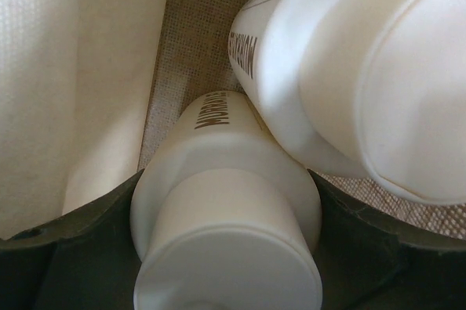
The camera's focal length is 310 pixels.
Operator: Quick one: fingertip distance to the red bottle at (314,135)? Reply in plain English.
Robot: I don't see a red bottle.
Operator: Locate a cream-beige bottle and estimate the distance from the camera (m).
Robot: (223,222), 0.074 metres
